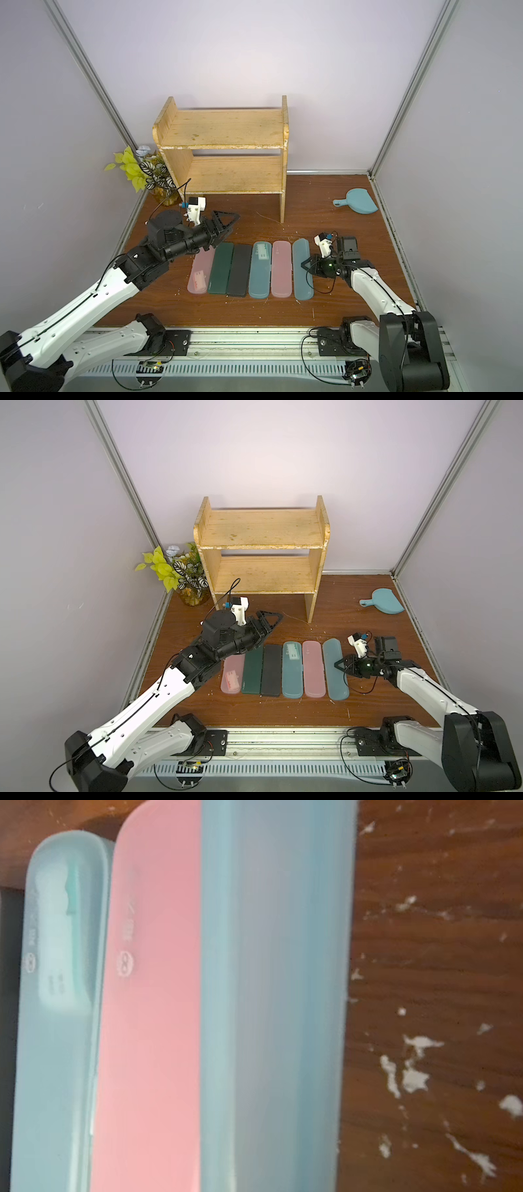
Does the spot at pixel (238, 1039) fall at a range of less than 3.6 inches from the camera? Yes.
I want to know how far the spot at pixel (109, 993) is from the camera. 7.3 inches.
Distance of the spot at pixel (214, 927) from the lens? 2.4 inches.
